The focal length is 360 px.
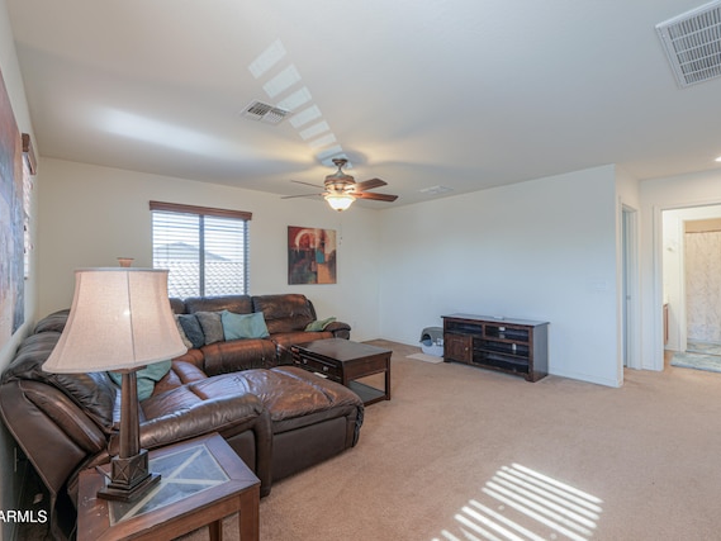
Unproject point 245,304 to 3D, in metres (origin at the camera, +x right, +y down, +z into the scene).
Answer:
(-1.61, 0.48, 5.07)

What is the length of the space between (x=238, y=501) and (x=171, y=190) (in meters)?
4.43

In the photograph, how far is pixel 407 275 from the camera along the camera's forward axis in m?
6.68

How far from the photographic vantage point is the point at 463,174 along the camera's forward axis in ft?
15.0

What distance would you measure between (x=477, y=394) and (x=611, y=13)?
3397 mm

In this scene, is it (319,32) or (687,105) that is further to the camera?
(687,105)

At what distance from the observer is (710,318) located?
6188 mm

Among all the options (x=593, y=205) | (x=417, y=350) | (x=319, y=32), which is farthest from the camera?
(x=417, y=350)

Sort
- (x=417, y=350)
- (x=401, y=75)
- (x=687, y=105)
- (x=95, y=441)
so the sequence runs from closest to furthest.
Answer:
(x=95, y=441), (x=401, y=75), (x=687, y=105), (x=417, y=350)

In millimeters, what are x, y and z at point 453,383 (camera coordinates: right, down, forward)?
(1106, 1347, 4314)

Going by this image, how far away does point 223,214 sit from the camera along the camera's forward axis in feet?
17.0

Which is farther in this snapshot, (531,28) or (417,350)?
(417,350)

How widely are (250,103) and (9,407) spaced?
2.21 metres

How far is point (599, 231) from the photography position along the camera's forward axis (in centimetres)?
426

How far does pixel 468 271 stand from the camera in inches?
225

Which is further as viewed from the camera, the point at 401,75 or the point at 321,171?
the point at 321,171

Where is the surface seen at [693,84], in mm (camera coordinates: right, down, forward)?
(2186, -1221, 2361)

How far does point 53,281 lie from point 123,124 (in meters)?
2.18

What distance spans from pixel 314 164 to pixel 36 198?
2717mm

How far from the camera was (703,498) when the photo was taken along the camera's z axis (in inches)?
83.9

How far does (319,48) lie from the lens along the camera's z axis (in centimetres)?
201

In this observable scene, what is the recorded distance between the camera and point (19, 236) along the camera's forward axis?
6.54 feet

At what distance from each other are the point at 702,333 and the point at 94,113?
9.07m
